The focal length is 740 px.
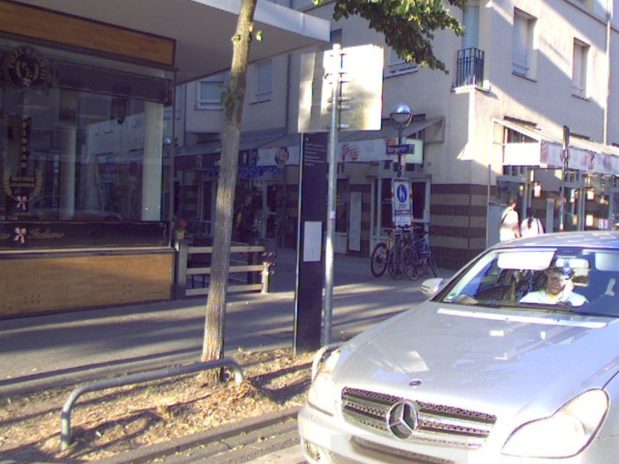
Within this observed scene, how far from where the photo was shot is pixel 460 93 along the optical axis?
17.6 meters

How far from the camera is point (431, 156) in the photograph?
1848 centimetres

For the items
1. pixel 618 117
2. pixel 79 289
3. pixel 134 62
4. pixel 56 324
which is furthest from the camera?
pixel 618 117

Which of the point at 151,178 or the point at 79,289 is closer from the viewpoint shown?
the point at 79,289

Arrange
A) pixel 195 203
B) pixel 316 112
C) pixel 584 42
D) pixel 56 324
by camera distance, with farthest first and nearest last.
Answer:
1. pixel 195 203
2. pixel 584 42
3. pixel 56 324
4. pixel 316 112

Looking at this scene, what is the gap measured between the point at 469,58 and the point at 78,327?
13.0m

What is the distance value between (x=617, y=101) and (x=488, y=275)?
70.3ft

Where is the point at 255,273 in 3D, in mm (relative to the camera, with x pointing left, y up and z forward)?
(888, -657, 12151)

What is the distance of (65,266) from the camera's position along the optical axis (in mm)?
9239

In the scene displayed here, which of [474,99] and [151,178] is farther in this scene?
[474,99]

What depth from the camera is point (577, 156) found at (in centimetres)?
1860

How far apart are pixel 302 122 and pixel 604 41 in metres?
19.2

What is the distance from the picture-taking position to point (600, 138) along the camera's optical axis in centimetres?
2311

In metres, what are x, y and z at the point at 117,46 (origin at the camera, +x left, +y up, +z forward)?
(2.56, 2.38, 9.72)

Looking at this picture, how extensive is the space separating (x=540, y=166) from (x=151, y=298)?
43.6 feet

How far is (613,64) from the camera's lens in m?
24.0

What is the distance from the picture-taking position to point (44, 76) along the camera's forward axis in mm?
8884

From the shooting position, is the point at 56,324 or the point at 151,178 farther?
the point at 151,178

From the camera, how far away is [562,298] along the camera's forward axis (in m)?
5.48

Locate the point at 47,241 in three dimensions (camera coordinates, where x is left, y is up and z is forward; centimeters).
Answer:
(321, -11, 899)

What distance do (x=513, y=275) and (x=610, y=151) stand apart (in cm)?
1624

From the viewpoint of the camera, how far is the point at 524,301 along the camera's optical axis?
4.73 m

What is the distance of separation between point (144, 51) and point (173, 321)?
3.64 meters
